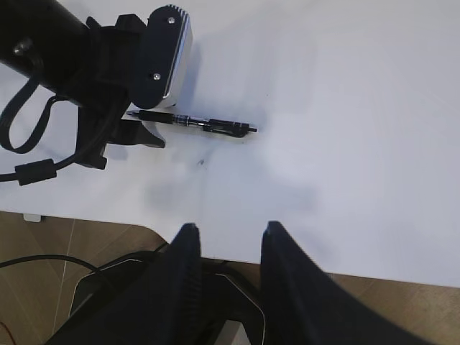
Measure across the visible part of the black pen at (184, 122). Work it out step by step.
True size ≈ 14.0 cm
Edges: (131, 115), (254, 132)
Apparent size = √((254 - 131)² + (132 - 115)²) = 124 px
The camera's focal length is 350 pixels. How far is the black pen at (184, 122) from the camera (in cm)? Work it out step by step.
Depth = focal length · true size / apparent size = 350 · 14.0 / 124 = 39.5 cm
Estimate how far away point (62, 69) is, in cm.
22.6
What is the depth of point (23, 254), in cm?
118.8
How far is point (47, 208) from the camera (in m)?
0.387
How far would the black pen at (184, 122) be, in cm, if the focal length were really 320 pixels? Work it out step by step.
Depth = focal length · true size / apparent size = 320 · 14.0 / 124 = 36.1 cm
